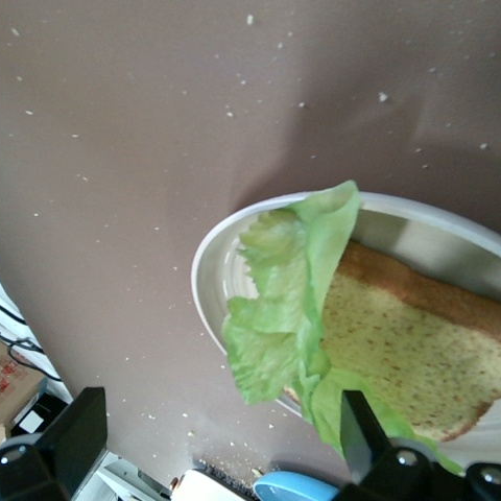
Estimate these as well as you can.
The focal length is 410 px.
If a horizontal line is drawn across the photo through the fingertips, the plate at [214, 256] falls above it.
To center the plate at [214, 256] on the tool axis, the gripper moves 0.01 metres to the left and 0.05 metres up.
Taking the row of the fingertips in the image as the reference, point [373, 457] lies below it.
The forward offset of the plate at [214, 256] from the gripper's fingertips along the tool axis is 0.05 metres.
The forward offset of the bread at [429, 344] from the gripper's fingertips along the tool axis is 0.01 metres.
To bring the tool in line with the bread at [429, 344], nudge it right.
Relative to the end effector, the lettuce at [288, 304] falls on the right.
